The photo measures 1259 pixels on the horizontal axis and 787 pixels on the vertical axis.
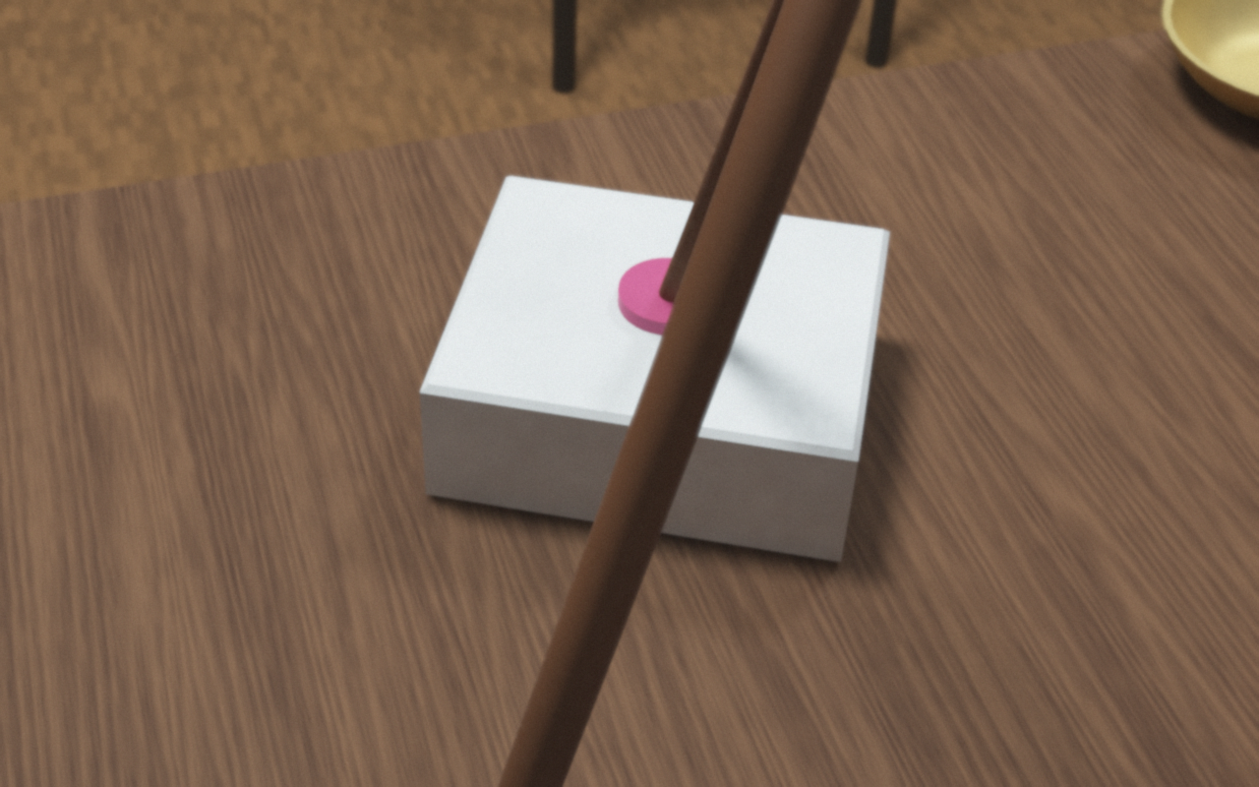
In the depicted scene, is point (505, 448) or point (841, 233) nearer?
point (505, 448)

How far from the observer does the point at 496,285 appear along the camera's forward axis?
53.9 cm

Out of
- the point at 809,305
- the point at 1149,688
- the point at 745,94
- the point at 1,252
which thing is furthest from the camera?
the point at 1,252

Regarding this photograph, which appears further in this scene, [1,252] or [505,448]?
[1,252]

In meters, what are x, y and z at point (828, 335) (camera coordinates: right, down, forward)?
(0.058, -0.017, 0.528)

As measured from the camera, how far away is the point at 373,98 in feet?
6.875

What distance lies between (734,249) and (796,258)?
1.181 feet

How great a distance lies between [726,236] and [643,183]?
460mm

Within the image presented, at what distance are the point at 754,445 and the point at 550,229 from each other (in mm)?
107

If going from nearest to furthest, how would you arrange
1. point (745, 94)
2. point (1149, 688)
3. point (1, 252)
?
point (745, 94)
point (1149, 688)
point (1, 252)

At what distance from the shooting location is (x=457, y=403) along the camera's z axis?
507 mm

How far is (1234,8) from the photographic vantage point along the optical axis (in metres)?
0.732

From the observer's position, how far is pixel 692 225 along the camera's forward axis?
491mm

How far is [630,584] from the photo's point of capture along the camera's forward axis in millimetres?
213

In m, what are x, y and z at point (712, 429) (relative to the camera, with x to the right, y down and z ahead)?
(0.023, 0.010, 0.498)

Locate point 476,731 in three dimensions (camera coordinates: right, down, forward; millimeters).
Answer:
(-40, 88, 476)

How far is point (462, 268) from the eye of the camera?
615 millimetres

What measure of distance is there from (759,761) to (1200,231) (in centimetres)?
28.4

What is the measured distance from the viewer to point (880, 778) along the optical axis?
47.0cm

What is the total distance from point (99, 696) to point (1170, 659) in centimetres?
28.9

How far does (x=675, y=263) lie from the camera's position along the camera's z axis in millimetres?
512

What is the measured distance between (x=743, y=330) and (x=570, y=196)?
0.080 m
